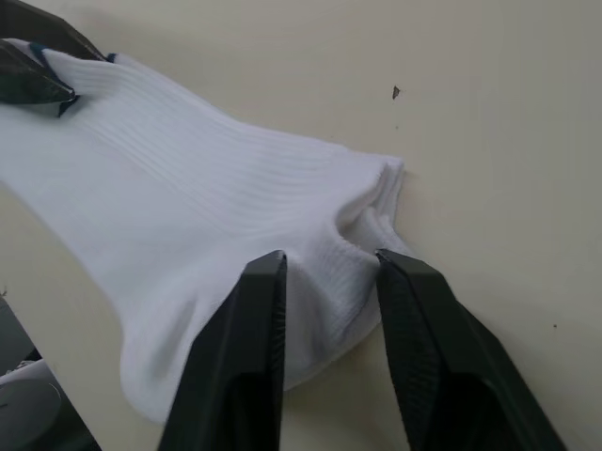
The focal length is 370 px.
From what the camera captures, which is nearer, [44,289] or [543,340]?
[543,340]

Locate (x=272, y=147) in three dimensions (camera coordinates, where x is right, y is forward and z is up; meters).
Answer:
(-0.010, 0.134, 0.028)

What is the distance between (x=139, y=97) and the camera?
6.73 inches

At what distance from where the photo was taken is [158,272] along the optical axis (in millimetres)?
125

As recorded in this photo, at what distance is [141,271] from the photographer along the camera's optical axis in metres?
0.126

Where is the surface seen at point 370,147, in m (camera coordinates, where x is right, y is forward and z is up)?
(0.027, 0.139, 0.028)

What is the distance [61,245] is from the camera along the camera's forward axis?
6.16 inches

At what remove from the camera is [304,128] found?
15.5 cm

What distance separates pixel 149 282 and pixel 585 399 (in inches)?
4.93

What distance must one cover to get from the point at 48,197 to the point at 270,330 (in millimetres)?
143

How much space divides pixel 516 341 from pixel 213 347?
7.8 cm

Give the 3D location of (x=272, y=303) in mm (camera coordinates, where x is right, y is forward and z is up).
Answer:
(-5, 68, -15)

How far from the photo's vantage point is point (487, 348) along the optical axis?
0.197 feet

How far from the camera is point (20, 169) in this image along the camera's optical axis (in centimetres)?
18.7

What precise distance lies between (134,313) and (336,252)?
0.071 m

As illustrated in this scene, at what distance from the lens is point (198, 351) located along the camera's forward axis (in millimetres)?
62

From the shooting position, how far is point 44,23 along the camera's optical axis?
0.655 ft

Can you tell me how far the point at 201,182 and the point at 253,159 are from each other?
0.022 m

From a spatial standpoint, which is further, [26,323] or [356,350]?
[26,323]

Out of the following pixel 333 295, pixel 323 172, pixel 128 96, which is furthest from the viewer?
pixel 128 96

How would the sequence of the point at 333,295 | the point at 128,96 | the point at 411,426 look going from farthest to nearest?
1. the point at 128,96
2. the point at 333,295
3. the point at 411,426

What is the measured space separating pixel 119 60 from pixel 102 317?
146 millimetres
